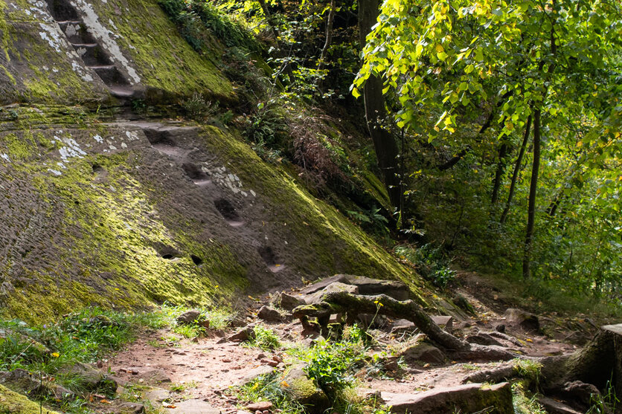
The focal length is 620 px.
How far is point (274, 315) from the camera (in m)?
6.816
